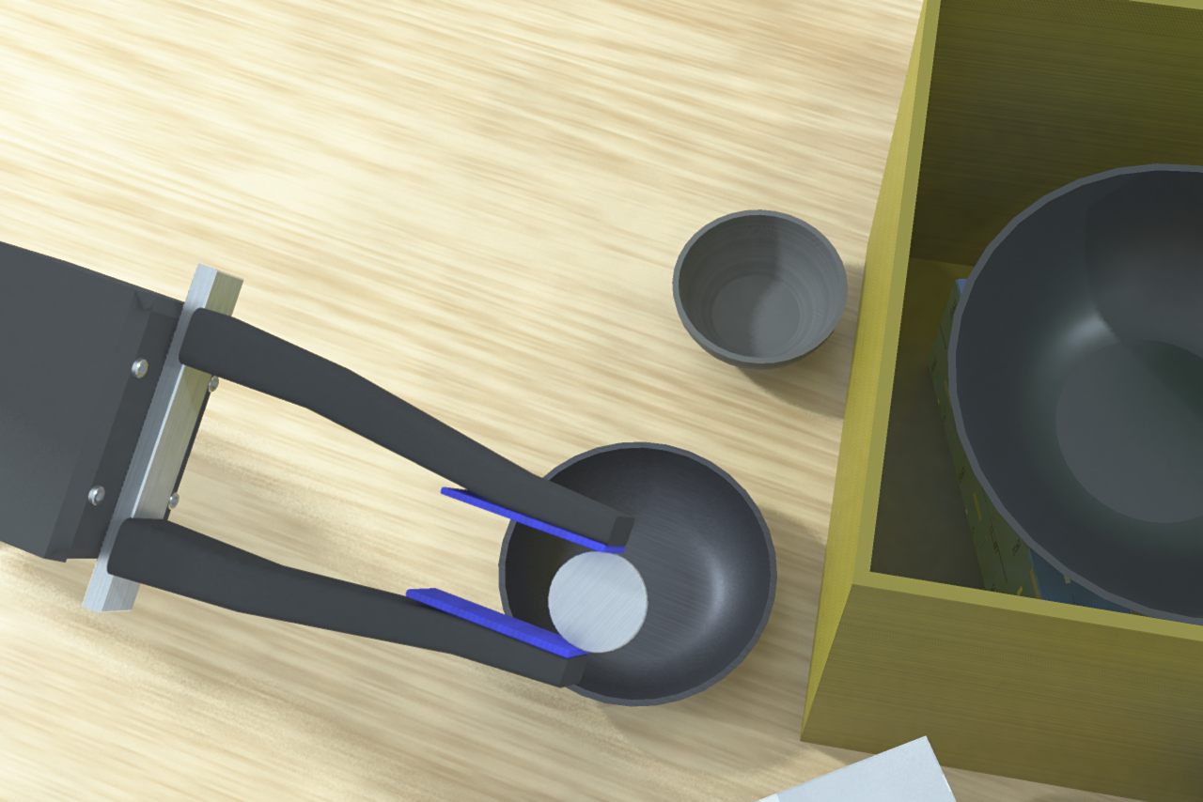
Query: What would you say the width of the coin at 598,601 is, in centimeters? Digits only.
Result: 2.4
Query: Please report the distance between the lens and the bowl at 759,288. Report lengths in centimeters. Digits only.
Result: 85.3
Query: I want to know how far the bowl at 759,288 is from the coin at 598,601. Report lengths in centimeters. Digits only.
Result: 46.1
